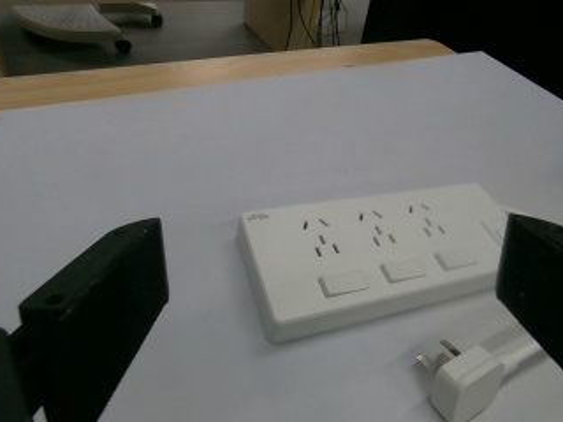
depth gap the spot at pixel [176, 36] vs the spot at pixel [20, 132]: 160 centimetres
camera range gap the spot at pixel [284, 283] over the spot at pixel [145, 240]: 14 centimetres
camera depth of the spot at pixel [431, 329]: 25 centimetres
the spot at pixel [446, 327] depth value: 25 centimetres
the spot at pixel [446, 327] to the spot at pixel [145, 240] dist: 23 centimetres
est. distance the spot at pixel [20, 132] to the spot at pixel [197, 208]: 17 centimetres
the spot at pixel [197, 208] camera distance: 29 centimetres
